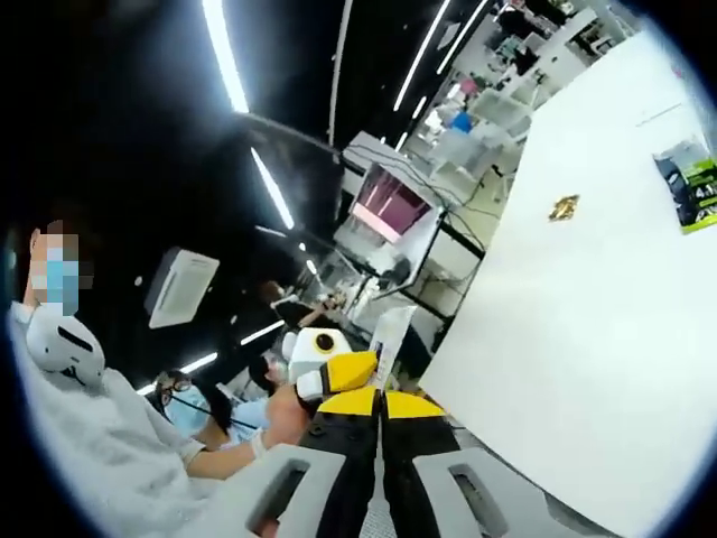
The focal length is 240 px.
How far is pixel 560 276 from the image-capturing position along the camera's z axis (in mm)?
269

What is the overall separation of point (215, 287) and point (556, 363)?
3965mm

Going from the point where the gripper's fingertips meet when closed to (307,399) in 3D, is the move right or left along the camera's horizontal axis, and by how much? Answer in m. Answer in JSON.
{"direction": "left", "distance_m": 0.069}

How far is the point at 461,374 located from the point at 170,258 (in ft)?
7.867

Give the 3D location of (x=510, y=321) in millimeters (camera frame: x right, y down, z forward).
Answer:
(220, 65, 332)

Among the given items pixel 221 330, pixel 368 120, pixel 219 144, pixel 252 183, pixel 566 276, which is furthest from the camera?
pixel 368 120

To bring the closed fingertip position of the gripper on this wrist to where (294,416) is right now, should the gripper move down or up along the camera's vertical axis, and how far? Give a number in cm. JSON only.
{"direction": "down", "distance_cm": 9.6}

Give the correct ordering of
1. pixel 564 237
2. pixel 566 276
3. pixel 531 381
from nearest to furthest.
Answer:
pixel 531 381
pixel 566 276
pixel 564 237

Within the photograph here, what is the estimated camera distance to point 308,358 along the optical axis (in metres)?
0.241

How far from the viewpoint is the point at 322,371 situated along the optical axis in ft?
0.578

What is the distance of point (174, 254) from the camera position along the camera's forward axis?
1609 millimetres

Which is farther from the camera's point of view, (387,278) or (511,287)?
(387,278)

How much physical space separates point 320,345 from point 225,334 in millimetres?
4907

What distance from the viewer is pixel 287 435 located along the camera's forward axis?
21.4 cm

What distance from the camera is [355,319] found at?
1753mm

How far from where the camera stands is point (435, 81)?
12.930 ft

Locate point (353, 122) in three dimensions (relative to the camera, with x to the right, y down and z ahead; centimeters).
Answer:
(-39.2, -313.5, 395.1)

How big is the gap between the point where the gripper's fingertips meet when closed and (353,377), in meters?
0.034

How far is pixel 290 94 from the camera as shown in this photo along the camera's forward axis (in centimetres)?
209.2

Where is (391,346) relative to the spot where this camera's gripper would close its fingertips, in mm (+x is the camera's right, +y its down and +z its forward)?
(0, -15, 12)

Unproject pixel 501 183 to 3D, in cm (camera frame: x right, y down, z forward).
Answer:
(156.4, -118.7, 242.0)

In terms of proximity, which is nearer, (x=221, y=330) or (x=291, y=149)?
(x=291, y=149)

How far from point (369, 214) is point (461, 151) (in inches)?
84.83

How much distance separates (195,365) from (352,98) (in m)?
5.559

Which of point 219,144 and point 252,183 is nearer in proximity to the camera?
point 219,144

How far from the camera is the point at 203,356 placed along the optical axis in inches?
139.49

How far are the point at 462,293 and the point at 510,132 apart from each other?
1493 millimetres
